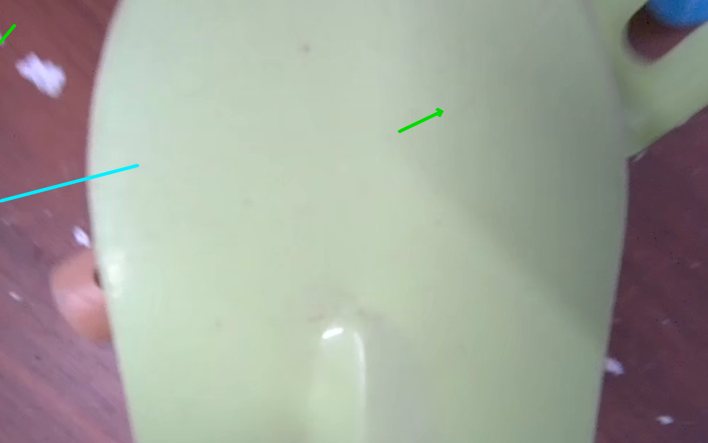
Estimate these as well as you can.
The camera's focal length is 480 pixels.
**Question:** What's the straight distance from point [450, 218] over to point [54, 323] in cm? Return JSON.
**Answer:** {"result_cm": 13.2}

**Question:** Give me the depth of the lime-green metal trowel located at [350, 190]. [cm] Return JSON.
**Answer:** {"result_cm": 6.7}

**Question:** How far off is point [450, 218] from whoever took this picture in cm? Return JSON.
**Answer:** {"result_cm": 6.9}

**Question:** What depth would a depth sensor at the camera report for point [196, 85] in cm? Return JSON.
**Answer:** {"result_cm": 6.5}

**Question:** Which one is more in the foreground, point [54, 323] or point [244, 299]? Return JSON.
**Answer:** {"result": "point [244, 299]"}

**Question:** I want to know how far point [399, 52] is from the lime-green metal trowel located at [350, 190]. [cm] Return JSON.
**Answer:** {"result_cm": 1.8}

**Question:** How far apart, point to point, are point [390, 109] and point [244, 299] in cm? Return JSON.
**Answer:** {"result_cm": 3.2}

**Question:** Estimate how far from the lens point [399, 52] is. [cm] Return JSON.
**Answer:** {"result_cm": 6.6}

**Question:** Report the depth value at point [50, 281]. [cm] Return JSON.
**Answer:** {"result_cm": 14.6}

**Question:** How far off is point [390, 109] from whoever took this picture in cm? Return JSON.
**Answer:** {"result_cm": 6.7}

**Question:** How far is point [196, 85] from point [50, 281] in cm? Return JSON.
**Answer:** {"result_cm": 11.3}

